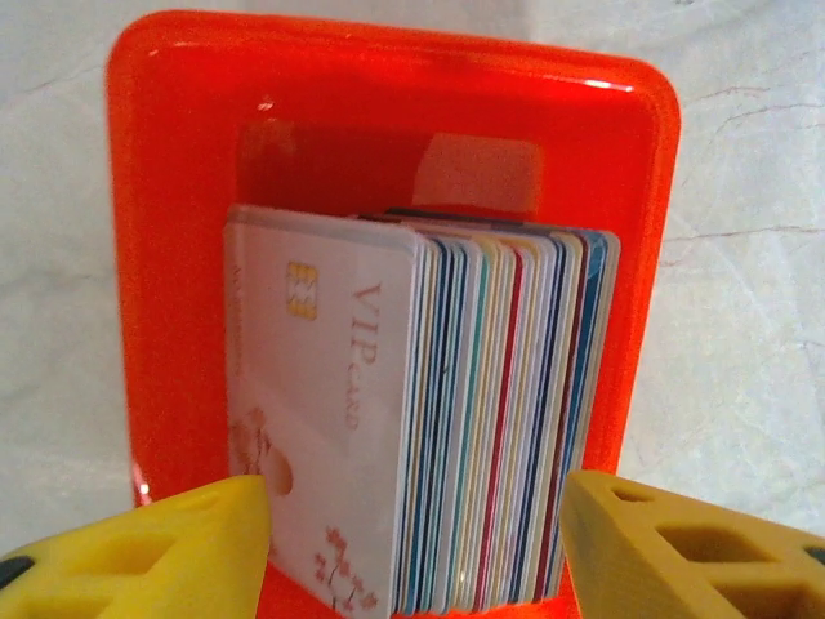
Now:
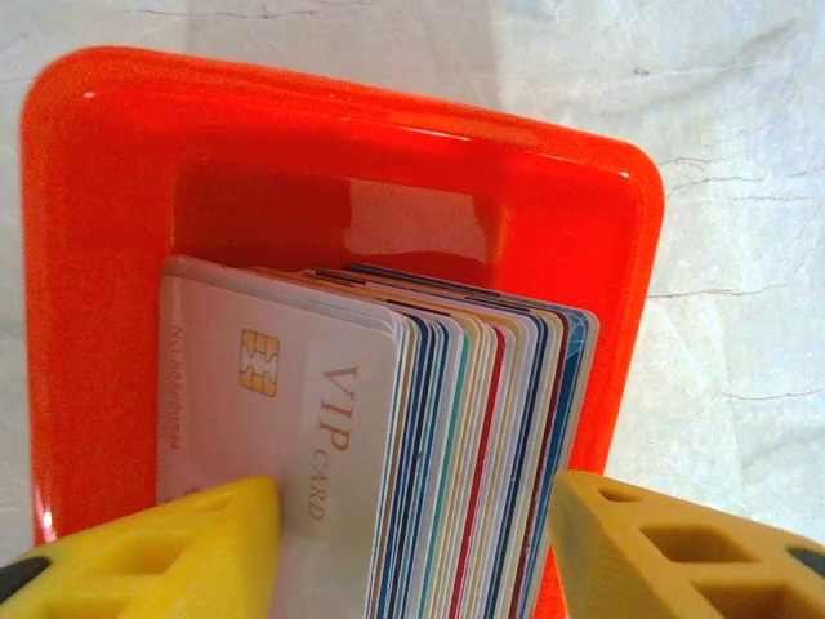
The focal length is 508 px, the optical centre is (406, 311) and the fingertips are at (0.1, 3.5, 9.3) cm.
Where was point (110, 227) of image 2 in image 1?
[178, 177]
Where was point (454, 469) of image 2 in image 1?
[480, 384]
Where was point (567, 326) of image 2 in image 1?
[587, 247]
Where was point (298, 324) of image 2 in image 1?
[332, 252]
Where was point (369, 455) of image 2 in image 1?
[393, 367]
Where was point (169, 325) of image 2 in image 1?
[231, 266]
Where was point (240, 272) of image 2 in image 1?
[288, 213]
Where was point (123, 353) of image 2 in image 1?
[194, 294]
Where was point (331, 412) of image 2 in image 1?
[361, 328]
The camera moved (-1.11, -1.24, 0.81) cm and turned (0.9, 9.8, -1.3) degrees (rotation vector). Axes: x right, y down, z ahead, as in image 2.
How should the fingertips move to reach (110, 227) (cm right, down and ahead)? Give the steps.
Same point in image 1: (178, 177)
Lens distortion: small
Corrected for the turn = (178, 177) rotated by (-0.9, -9.8, 1.3) degrees = (69, 166)
Parallax in y = 166 - 227 = -61 px
Pixels from centre = 166 - 311 = -145 px
Depth = (focal length × move down - pixels from centre × move ahead) / parallax = (508 × (-1.24) - (-145) × 0.81) / (-61) = (-629.92 - (-117.45)) / (-61) = -512.47 / (-61) = 8.4 cm
Right of the camera = (x - centre x) × depth / focal length = (110 - 406) × 8.4 / 508 = -4.9 cm
Down from the camera = (y - centre y) × depth / focal length = (227 - 311) × 8.4 / 508 = -1.4 cm
Offset = (right, down, depth) - fingertips = (-4.9, -1.4, 8.4) - (0.1, 3.5, 9.3) = (-5.0, -4.9, -0.9) cm
Between the fingers? no
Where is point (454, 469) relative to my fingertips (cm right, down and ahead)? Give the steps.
Same point in image 1: (480, 384)
Lens distortion: small
Corrected for the turn = (480, 384) rotated by (-0.9, -9.8, 1.3) degrees = (391, 392)
Parallax in y = 392 - 469 = -77 px
Pixels from centre = 392 - 311 = 81 px
Depth = (focal length × move down - pixels from centre × move ahead) / parallax = (508 × (-1.24) - 81 × 0.81) / (-77) = (-629.92 - 65.61) / (-77) = -695.53 / (-77) = 9.0 cm
Right of the camera = (x - centre x) × depth / focal length = (454 - 406) × 9.0 / 508 = 0.9 cm
Down from the camera = (y - centre y) × depth / focal length = (469 - 311) × 9.0 / 508 = 2.8 cm
Offset = (right, down, depth) - fingertips = (0.9, 2.8, 9.0) - (0.1, 3.5, 9.3) = (0.8, -0.7, -0.3) cm
Between the fingers? yes
